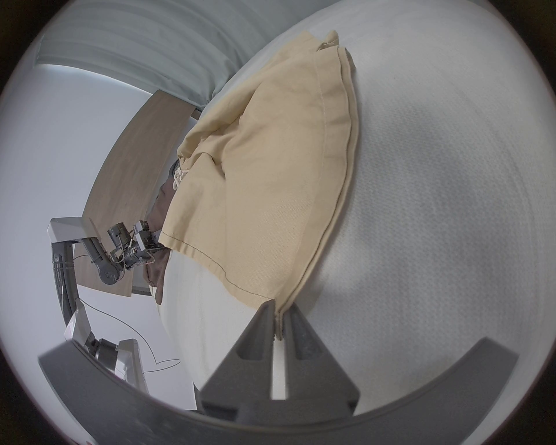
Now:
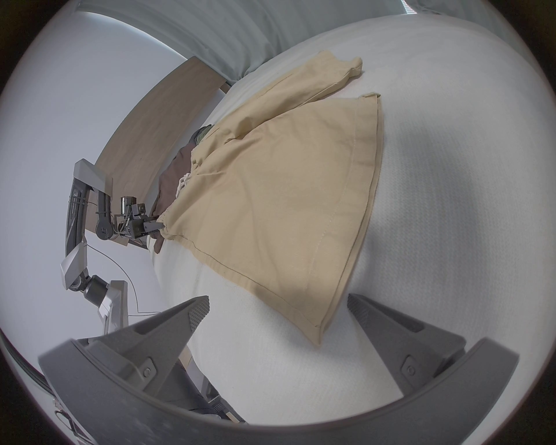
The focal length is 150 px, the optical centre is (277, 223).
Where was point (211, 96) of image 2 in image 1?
[184, 125]
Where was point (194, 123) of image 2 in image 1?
[172, 155]
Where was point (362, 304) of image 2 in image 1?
on the gripper
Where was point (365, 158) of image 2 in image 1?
moved
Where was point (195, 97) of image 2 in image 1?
[168, 130]
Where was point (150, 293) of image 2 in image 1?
[166, 338]
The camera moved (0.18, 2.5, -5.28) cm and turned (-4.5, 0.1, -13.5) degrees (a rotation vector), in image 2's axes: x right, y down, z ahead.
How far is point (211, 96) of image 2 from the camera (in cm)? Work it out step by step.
Match in image 1: (184, 125)
Lens distortion: too large to triangulate
Depth ≈ 92.3 cm
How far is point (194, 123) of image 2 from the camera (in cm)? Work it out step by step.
Match in image 1: (172, 155)
Lens distortion: too large to triangulate
Depth ≈ 88.3 cm
